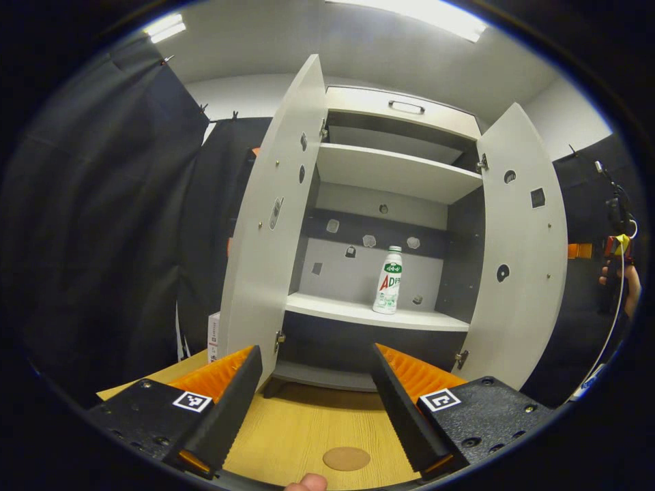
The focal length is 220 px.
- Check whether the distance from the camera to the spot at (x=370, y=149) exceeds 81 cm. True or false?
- False.
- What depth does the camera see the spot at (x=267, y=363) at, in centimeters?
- Approx. 36.8 cm.
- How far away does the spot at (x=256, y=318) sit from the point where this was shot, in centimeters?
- Approx. 28.9 cm.
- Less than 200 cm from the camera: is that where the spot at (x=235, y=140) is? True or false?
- True.
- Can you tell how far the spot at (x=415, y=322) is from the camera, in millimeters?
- Approx. 459 mm.
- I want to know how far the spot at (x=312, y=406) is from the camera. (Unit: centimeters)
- Approx. 43.1 cm.
